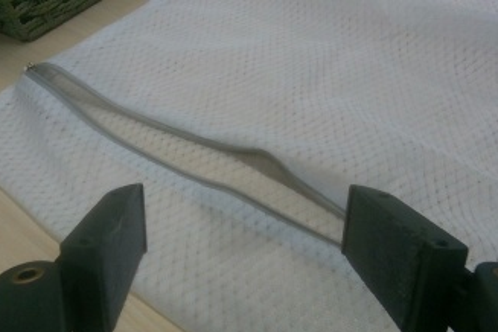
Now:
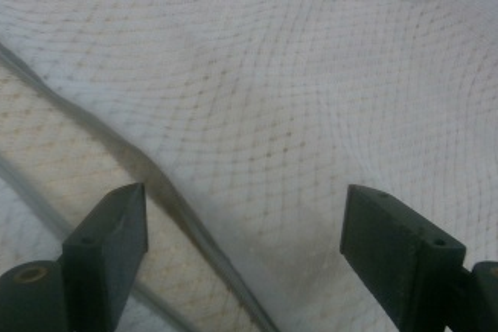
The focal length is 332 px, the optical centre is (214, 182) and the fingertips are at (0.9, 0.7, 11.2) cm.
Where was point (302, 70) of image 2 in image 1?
[330, 95]
